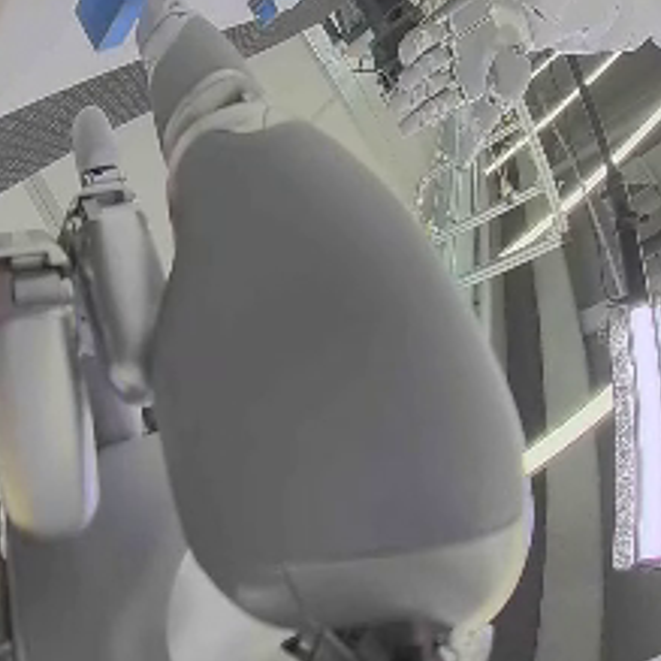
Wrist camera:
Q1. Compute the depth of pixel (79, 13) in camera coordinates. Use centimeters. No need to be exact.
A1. It's 9 cm away.

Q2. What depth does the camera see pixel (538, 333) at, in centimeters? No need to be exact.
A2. Roughly 334 cm.

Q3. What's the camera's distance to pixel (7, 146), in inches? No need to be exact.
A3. It's about 7 in away.

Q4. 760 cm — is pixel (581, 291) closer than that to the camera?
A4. yep

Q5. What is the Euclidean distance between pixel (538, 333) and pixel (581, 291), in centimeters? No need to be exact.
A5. Somewhere around 44 cm.

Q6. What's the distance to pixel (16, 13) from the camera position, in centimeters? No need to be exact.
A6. I'd say 9 cm.

